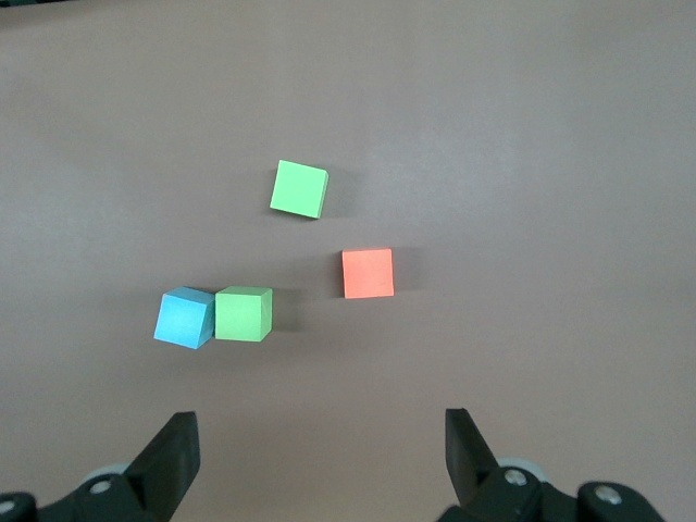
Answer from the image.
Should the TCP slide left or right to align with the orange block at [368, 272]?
right
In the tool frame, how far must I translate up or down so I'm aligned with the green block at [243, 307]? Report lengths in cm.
down: 4 centimetres
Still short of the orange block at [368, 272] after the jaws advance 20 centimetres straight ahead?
yes
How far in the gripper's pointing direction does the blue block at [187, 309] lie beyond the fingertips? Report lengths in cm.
37 centimetres
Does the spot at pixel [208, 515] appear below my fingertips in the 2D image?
yes
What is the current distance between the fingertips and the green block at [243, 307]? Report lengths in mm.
392 millimetres
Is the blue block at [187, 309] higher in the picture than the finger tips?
yes
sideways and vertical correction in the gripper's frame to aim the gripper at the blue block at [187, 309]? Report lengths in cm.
left: 19 centimetres, down: 4 centimetres
